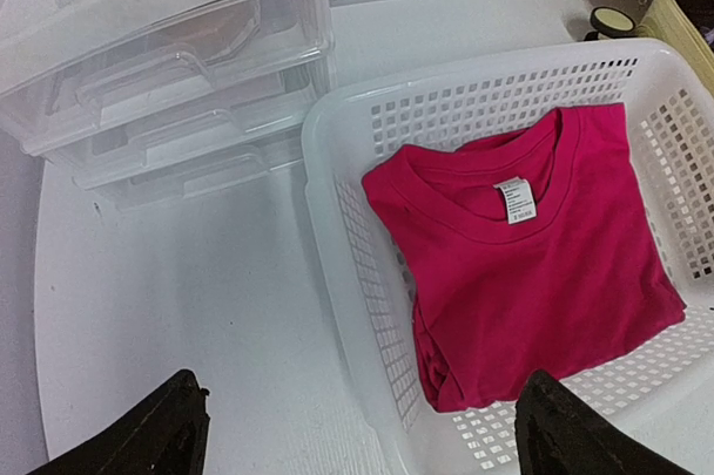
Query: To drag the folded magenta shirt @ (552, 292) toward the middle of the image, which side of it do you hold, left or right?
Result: Left.
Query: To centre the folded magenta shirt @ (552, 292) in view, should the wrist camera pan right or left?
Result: Right.
